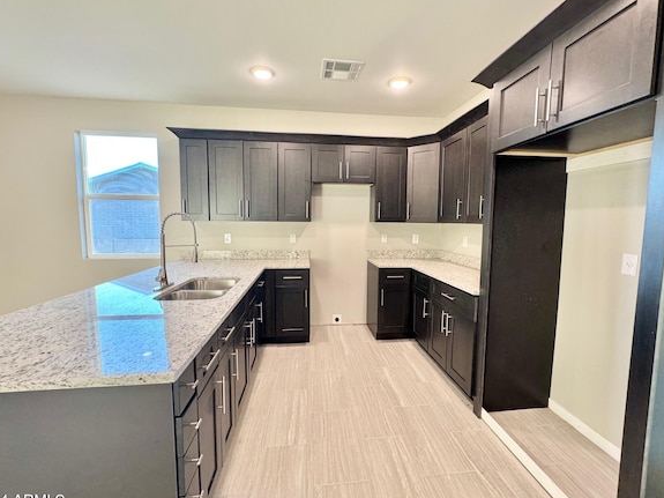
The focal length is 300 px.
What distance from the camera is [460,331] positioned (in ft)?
7.99

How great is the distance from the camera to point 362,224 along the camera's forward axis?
3.95m

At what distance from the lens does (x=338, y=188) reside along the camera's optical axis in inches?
152

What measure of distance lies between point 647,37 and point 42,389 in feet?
7.88

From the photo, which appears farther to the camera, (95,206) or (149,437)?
(95,206)

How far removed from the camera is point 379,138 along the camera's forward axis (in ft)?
11.7

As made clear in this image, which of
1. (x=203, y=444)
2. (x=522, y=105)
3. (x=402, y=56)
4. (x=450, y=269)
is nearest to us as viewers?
(x=203, y=444)

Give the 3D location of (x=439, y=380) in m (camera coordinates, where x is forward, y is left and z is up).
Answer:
(2.68, -0.98, -1.20)

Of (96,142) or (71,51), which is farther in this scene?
(96,142)

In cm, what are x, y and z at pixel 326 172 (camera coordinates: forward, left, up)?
(357, 6, 91)

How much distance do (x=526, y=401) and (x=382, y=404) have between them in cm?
109

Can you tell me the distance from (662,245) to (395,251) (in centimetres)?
305

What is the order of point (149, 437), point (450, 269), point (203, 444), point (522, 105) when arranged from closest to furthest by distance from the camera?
point (149, 437) → point (203, 444) → point (522, 105) → point (450, 269)

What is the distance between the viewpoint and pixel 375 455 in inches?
72.2

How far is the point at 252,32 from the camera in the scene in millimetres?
2207

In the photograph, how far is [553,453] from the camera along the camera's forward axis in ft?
5.94

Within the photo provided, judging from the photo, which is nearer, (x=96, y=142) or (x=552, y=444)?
(x=552, y=444)

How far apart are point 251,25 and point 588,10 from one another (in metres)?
1.97

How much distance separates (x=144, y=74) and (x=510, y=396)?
422cm

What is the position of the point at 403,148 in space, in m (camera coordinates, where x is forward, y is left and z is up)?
(3.60, -0.88, 1.22)

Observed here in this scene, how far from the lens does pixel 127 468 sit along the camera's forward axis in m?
1.05

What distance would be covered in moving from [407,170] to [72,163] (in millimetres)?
3953

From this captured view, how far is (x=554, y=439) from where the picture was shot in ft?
6.32
